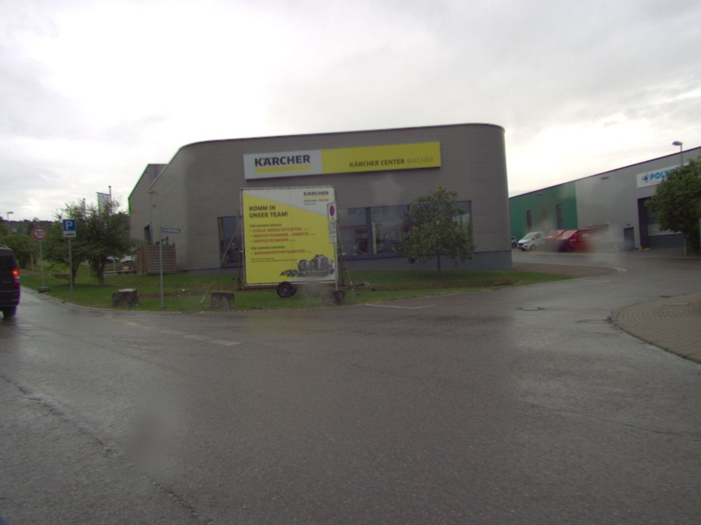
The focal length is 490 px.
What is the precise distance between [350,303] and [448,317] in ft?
15.3

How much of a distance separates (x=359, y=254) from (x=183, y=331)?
795 inches

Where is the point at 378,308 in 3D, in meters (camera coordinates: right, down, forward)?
(0.85, 1.33, 14.70)

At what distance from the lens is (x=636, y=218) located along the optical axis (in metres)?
46.5

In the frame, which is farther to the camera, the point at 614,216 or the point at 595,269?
the point at 614,216

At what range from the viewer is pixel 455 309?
45.6ft

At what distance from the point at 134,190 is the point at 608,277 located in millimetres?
49850

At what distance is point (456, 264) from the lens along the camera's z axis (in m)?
29.9

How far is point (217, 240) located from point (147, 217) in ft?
67.6

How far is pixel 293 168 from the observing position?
3007cm

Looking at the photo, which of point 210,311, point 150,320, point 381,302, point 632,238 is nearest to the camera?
point 150,320

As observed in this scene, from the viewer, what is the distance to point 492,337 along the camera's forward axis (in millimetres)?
9136

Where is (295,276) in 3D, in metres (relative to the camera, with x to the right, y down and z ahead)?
(-2.11, 0.54, 19.02)

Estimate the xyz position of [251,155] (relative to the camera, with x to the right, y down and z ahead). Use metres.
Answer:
(-6.03, -6.36, 30.18)

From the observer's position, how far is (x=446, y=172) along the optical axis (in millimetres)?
29967

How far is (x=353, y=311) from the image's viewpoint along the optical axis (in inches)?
553

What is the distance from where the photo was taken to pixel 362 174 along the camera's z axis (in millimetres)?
30220

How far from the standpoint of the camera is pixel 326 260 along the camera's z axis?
62.5 feet

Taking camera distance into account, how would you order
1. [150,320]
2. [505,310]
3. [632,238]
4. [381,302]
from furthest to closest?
1. [632,238]
2. [381,302]
3. [505,310]
4. [150,320]

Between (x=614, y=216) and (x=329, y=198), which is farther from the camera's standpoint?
(x=614, y=216)

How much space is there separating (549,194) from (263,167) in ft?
134

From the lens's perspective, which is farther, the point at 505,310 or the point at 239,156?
the point at 239,156

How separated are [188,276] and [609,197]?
41715 mm
